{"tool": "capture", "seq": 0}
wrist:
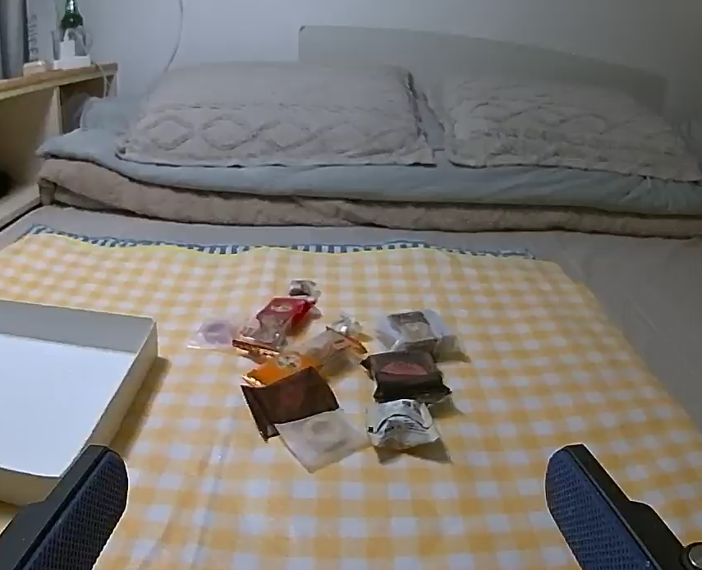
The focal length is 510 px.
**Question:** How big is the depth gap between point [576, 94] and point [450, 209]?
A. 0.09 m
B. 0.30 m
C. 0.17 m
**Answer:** C

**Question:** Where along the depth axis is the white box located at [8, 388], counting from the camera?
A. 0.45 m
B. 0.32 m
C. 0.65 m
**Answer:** A

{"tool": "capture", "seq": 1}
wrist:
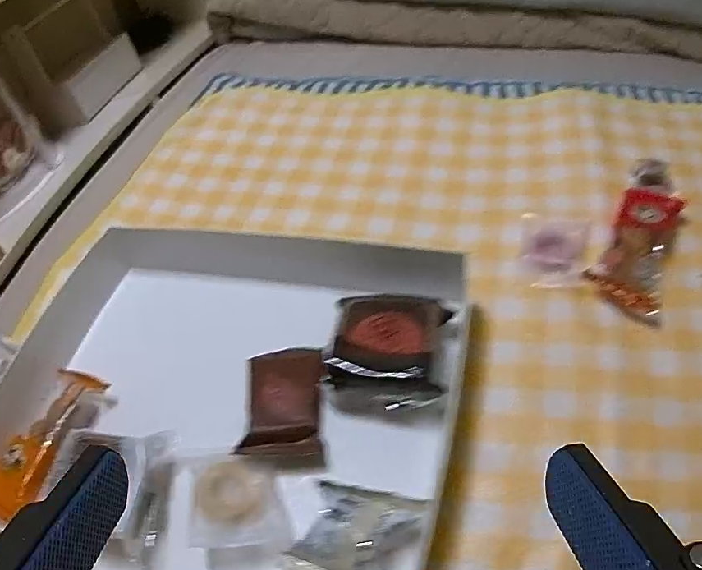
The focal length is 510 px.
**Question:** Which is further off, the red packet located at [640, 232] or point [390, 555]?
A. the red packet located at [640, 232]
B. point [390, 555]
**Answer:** A

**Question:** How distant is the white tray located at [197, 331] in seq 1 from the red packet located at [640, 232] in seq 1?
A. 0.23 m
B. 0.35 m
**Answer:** B

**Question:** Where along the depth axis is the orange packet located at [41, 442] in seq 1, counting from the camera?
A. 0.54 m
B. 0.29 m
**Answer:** B

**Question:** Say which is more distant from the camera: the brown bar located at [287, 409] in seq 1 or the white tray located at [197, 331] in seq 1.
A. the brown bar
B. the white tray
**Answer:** B

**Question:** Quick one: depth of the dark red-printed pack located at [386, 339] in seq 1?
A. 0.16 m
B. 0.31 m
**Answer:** B

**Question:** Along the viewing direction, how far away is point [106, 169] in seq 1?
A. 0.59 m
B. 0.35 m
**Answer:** A

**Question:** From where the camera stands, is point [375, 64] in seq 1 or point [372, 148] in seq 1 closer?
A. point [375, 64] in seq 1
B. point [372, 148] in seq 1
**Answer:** B

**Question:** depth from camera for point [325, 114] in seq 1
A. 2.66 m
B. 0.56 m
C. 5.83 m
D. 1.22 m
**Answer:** B

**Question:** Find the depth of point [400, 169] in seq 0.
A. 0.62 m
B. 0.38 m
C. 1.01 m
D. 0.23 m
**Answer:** C

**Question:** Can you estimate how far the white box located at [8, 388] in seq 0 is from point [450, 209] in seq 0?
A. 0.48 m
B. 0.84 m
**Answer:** B

